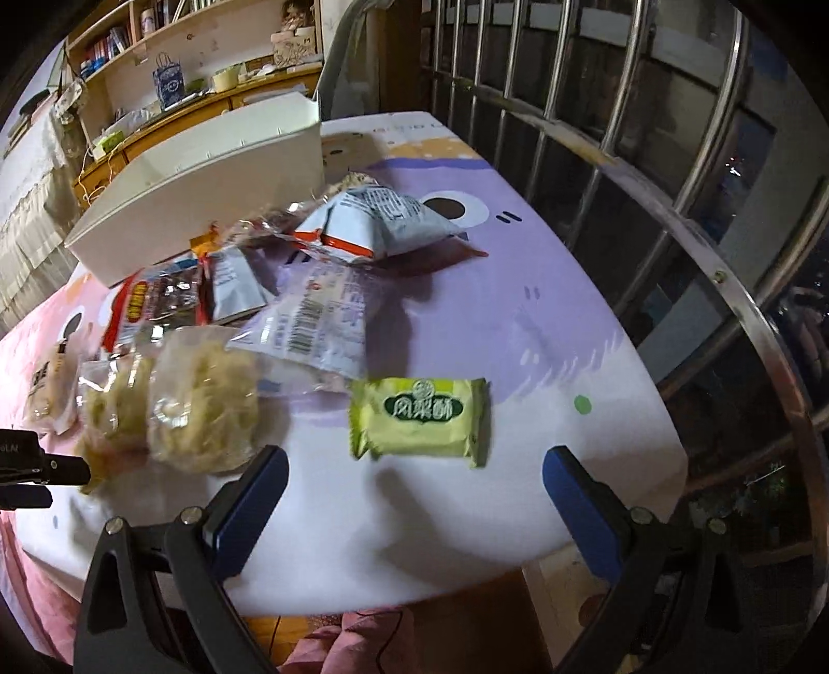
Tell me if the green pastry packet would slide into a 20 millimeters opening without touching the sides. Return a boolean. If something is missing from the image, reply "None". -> False
